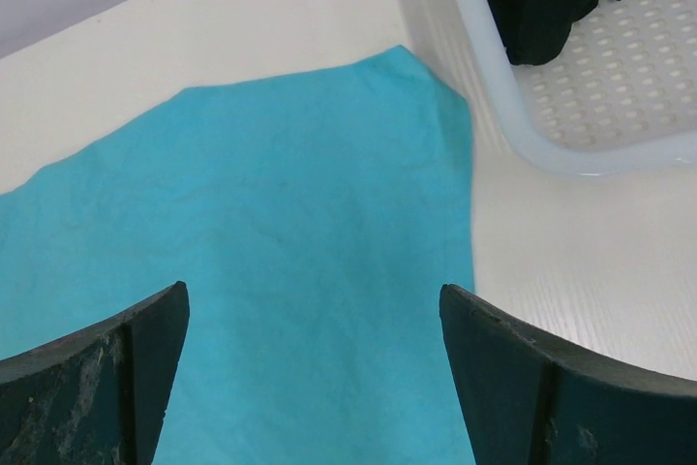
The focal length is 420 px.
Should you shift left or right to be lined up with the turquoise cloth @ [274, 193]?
Left, that's it.

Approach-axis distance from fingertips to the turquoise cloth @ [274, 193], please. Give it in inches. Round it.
The turquoise cloth @ [274, 193] is 7 in ahead.

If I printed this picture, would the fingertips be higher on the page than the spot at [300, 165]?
No.

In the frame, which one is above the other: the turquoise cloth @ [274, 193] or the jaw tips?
In the frame, the turquoise cloth @ [274, 193] is above the jaw tips.

